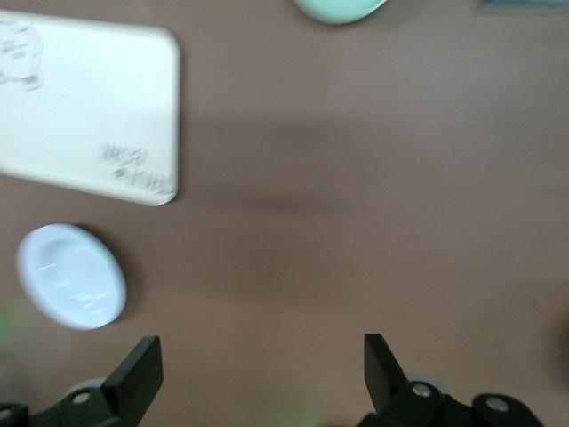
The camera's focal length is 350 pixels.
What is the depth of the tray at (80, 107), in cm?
57.9
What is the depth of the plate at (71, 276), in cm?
66.8
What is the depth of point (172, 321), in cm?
67.0
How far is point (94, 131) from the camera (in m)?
0.573
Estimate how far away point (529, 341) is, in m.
0.512
